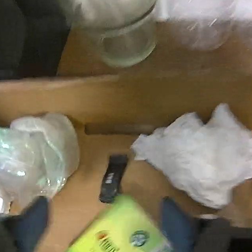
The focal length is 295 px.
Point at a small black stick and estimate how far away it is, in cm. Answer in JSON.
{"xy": [113, 178], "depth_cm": 22.3}
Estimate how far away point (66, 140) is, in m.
0.215
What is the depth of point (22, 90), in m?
0.215
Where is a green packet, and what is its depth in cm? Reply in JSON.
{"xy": [117, 243], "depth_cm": 17.5}
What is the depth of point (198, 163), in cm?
18.7
